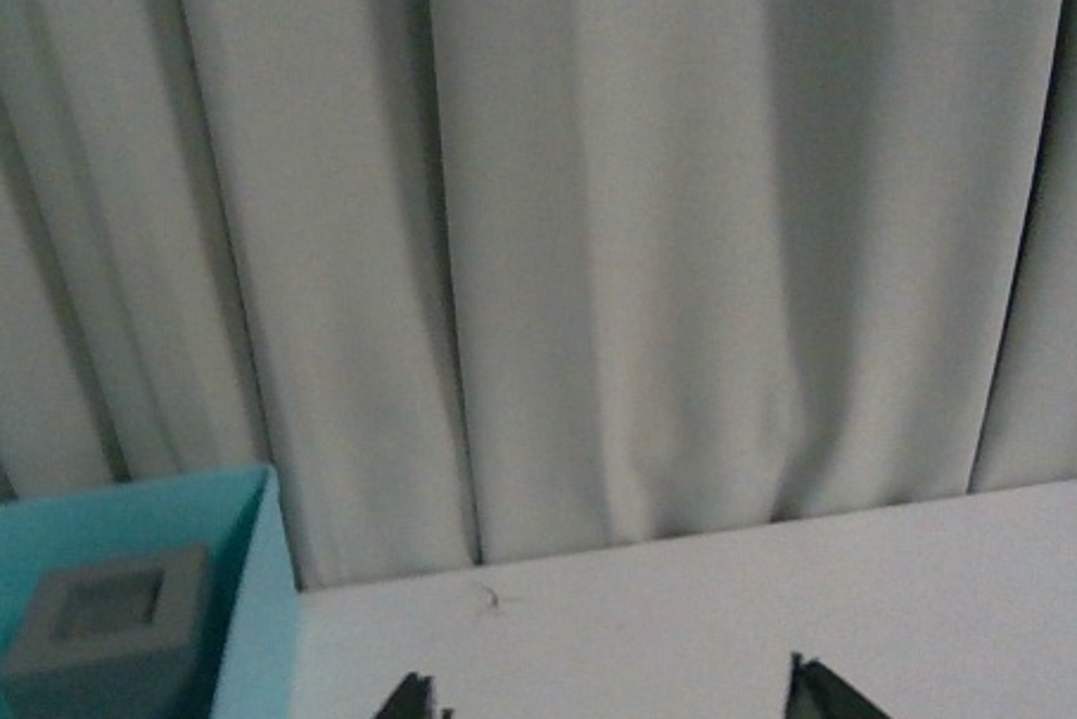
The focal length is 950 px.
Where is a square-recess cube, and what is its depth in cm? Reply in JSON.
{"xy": [100, 679], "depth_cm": 45.1}
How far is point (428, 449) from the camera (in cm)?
57.5
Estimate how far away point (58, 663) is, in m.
0.447
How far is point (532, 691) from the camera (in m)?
0.515
